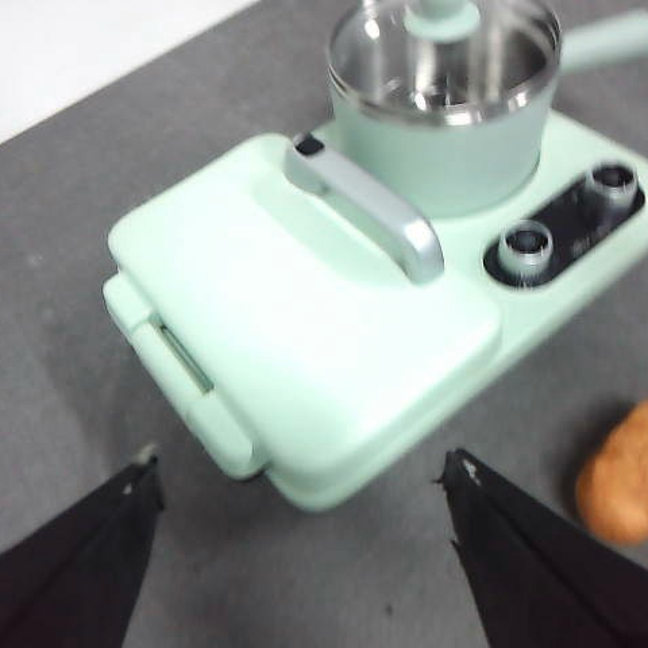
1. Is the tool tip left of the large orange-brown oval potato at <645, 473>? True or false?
True.
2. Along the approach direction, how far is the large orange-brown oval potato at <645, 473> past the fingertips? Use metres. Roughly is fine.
Around 0.19 metres.
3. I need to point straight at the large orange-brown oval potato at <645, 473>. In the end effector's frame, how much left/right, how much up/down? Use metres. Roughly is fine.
Right 0.19 metres, then down 0.13 metres.
